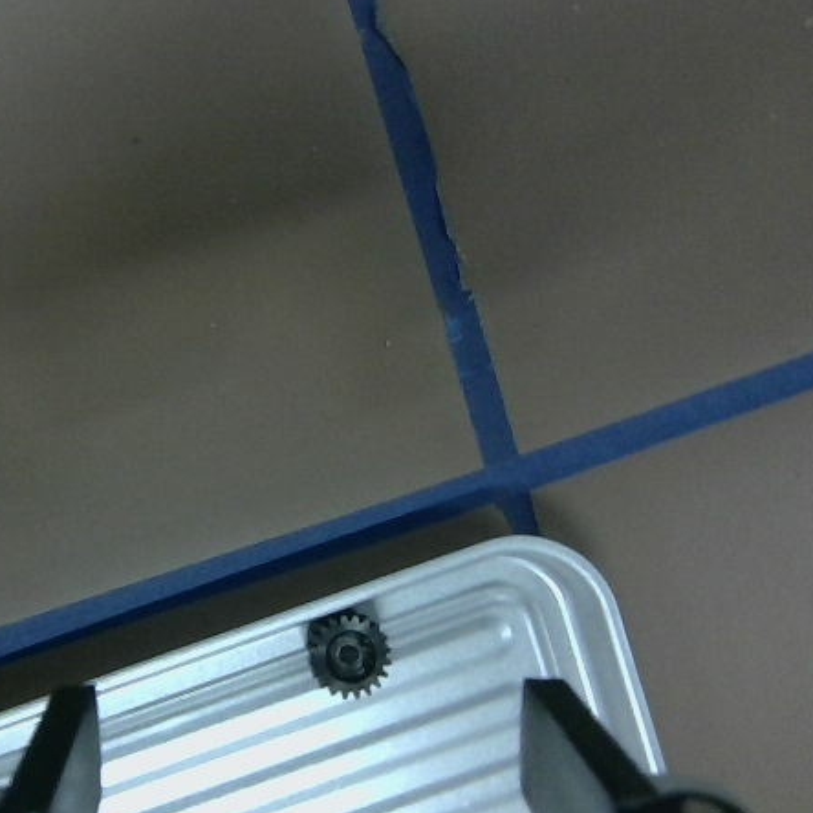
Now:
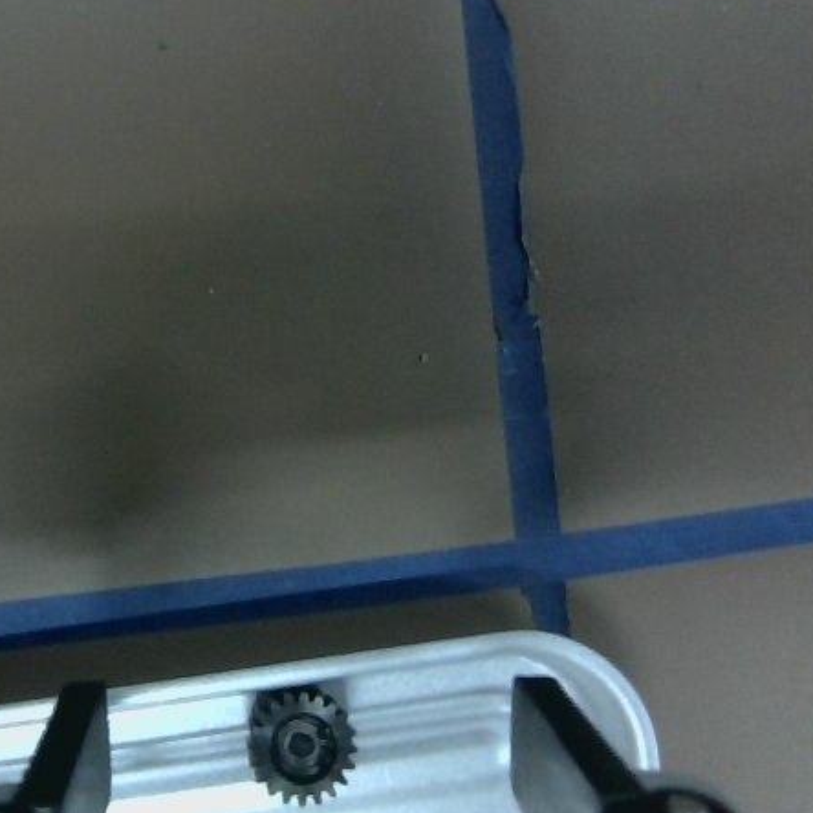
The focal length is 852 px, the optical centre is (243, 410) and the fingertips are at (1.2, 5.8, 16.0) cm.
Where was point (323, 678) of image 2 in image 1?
[355, 602]
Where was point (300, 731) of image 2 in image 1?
[346, 644]
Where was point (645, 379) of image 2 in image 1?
[565, 323]
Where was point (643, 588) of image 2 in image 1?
[591, 486]
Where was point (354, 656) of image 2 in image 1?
[375, 582]
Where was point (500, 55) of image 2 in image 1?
[402, 90]
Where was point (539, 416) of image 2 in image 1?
[485, 369]
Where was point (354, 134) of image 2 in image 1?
[299, 179]
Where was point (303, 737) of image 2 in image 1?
[349, 648]
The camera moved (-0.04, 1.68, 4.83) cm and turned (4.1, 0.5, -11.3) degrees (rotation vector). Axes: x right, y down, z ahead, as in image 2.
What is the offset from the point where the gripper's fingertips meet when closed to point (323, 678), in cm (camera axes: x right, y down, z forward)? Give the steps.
In image 1: (355, 602)
Lens distortion: small
Corrected for the turn = (355, 602) rotated by (-4.1, -0.5, 11.3) degrees = (303, 685)
Parallax in x = 303 − 323 = -20 px
Pixels from centre = 303 − 243 = 60 px
Depth = (focal length × move right − pixels from centre × move ahead) / parallax = (852 × (-0.04) − 60 × 4.83) / (-20) = (-34.08 − 289.8) / (-20) = -323.88 / (-20) = 16.2 cm
Right of the camera = (x − centre x) × depth / focal length = (323 − 243) × 16.2 / 852 = 1.5 cm
Down from the camera = (y − centre y) × depth / focal length = (678 − 410) × 16.2 / 852 = 5.1 cm
Offset = (right, down, depth) − fingertips = (1.5, 5.1, 16.2) − (1.2, 5.8, 16.0) = (0.3, -0.7, 0.2) cm
If I closed now, would that point be between the fingertips? yes
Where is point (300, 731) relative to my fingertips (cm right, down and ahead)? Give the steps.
In image 1: (346, 644)
Lens distortion: small
Corrected for the turn = (346, 644) rotated by (-4.1, -0.5, 11.3) degrees = (286, 726)
Parallax in x = 286 − 300 = -14 px
Pixels from centre = 286 − 243 = 43 px
Depth = (focal length × move right − pixels from centre × move ahead) / parallax = (852 × (-0.04) − 43 × 4.83) / (-14) = (-34.08 − 207.69) / (-14) = -241.77 / (-14) = 17.3 cm
Right of the camera = (x − centre x) × depth / focal length = (300 − 243) × 17.3 / 852 = 1.2 cm
Down from the camera = (y − centre y) × depth / focal length = (731 − 410) × 17.3 / 852 = 6.5 cm
Offset = (right, down, depth) − fingertips = (1.2, 6.5, 17.3) − (1.2, 5.8, 16.0) = (0.0, 0.7, 1.3) cm
If I closed now, would that point be between the fingertips? maybe
